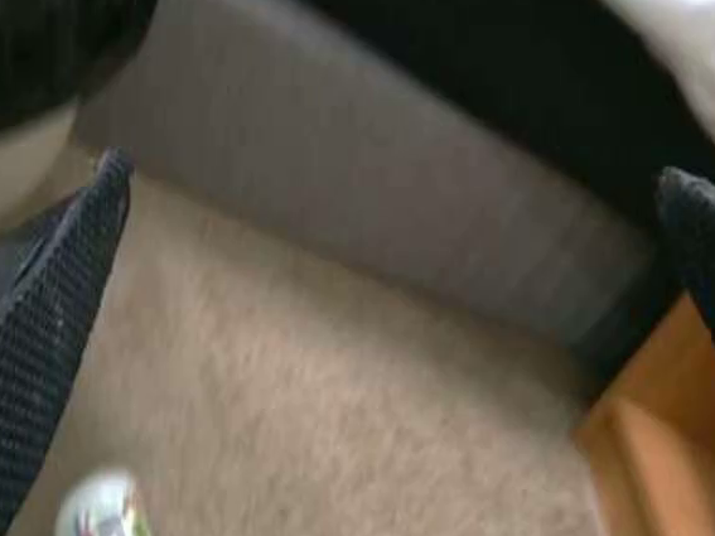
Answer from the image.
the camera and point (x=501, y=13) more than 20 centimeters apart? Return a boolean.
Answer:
true
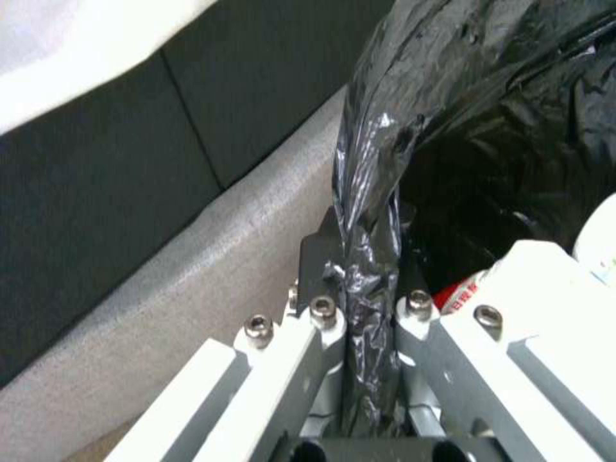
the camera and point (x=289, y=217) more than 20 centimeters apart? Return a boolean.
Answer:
true
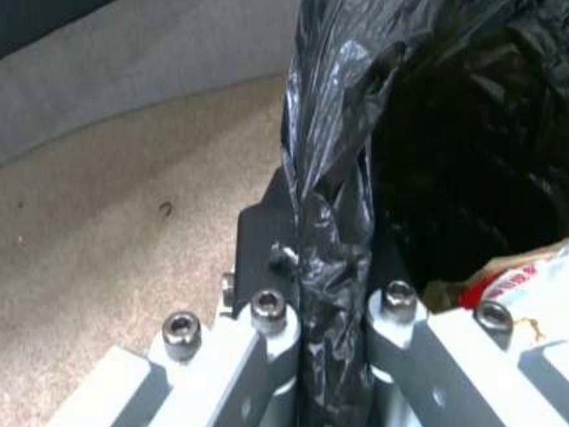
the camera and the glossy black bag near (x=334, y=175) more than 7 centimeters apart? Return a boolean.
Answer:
true
